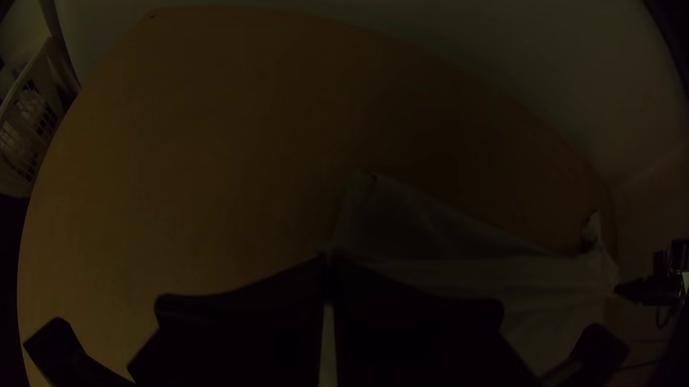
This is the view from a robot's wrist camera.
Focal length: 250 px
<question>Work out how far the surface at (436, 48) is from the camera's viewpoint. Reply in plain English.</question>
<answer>Somewhere near 0.299 m.</answer>
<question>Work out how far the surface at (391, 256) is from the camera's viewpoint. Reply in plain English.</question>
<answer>Somewhere near 0.164 m.</answer>
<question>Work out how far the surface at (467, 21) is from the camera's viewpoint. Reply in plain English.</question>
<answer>Somewhere near 0.240 m.</answer>
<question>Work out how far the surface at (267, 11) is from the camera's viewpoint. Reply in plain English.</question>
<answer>Somewhere near 0.265 m.</answer>
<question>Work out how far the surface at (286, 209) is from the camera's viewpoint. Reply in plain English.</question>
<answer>Somewhere near 0.172 m.</answer>
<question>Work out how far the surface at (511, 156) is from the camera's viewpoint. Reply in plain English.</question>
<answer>Somewhere near 0.258 m.</answer>
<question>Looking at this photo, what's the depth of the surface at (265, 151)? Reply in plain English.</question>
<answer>That's 0.184 m.</answer>
